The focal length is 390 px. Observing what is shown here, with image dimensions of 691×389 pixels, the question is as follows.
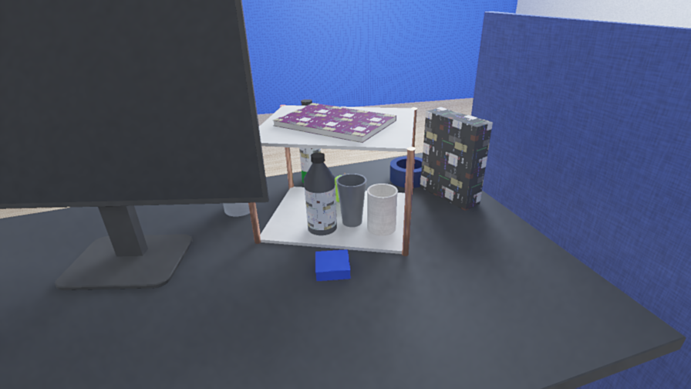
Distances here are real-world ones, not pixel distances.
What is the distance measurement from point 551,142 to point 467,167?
0.26 metres

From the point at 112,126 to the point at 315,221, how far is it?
419mm

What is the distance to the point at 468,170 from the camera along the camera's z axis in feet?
2.99

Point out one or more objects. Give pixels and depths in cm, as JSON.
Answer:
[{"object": "box", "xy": [332, 265], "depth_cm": 75.0}, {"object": "mug", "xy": [382, 209], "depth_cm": 82.7}, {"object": "bottle", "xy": [320, 197], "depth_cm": 82.0}]

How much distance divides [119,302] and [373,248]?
487 mm

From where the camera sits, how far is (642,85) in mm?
758

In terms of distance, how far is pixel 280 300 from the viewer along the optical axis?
701 mm

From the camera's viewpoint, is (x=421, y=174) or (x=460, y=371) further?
(x=421, y=174)

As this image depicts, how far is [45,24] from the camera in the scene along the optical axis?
594 mm

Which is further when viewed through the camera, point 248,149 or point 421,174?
point 421,174

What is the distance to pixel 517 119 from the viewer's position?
3.606 ft

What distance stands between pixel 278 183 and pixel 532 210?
72.1 centimetres

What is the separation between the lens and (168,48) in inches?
24.04

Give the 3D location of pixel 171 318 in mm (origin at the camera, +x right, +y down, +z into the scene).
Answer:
(-298, 212, 670)

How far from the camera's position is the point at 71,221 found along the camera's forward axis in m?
0.96

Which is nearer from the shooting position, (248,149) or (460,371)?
(460,371)

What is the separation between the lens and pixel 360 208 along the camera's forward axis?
871 millimetres

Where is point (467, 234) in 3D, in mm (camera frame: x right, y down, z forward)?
(271, 88, 869)
